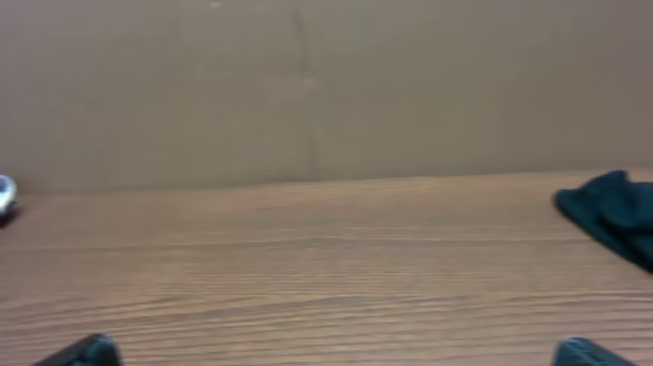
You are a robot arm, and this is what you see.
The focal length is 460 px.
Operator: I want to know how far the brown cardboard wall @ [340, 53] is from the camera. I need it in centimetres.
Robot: 59.3 cm
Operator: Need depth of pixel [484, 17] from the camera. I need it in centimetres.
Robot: 55.9 cm
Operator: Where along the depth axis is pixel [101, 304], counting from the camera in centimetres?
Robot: 44.1 cm
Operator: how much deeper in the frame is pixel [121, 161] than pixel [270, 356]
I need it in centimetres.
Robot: 32.7 cm
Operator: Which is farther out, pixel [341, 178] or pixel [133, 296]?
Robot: pixel [341, 178]
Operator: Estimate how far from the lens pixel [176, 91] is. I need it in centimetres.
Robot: 63.0 cm
